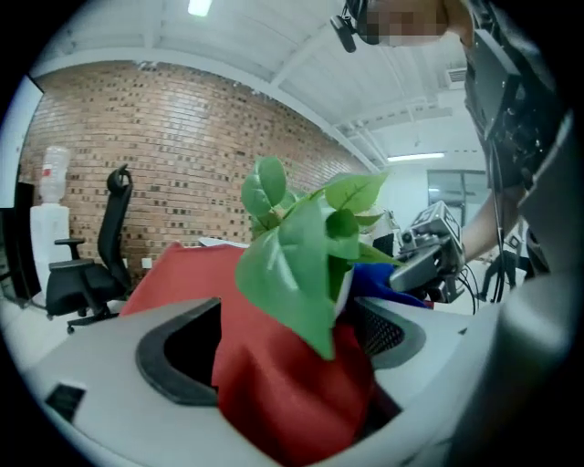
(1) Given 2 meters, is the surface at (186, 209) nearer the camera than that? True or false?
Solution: true
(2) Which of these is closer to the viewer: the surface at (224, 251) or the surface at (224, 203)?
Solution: surface at (224, 251)
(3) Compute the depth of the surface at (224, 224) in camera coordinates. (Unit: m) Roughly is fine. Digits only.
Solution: 1.4
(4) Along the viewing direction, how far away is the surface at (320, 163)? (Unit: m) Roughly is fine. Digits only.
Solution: 2.2
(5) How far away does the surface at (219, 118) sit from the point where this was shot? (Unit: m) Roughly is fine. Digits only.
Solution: 1.2
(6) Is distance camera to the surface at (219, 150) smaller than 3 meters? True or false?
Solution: true
